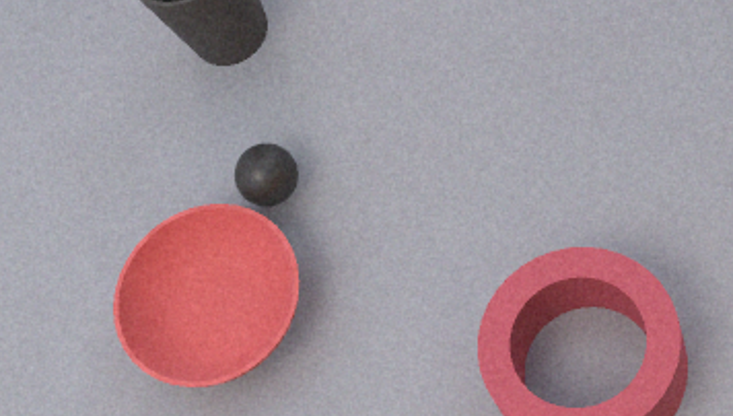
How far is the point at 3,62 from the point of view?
1.148 metres

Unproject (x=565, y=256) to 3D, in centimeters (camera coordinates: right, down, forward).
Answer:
(11.2, 2.7, 93.0)

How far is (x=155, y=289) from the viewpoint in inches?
40.56

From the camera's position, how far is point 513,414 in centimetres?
90.1

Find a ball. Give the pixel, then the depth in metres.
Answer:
(266, 176), 1.015 metres

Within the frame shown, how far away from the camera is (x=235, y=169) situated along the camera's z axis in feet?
3.374

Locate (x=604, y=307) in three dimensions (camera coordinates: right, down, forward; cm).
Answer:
(13.9, 5.8, 96.2)

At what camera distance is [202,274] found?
1036 millimetres

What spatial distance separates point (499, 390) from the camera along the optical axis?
0.909 meters

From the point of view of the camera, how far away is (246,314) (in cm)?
101.7

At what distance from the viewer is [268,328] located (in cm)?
100.7

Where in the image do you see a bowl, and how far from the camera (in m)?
(206,295), 1.029 m
